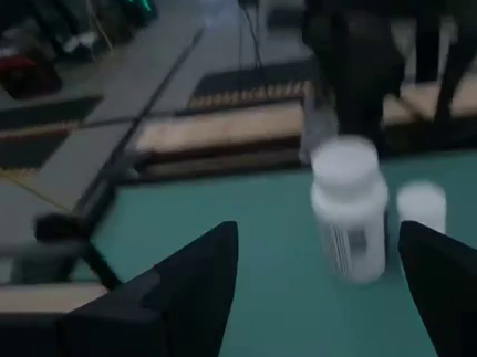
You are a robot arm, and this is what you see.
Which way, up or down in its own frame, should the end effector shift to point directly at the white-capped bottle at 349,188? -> down
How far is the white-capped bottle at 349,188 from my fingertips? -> 0.165 m
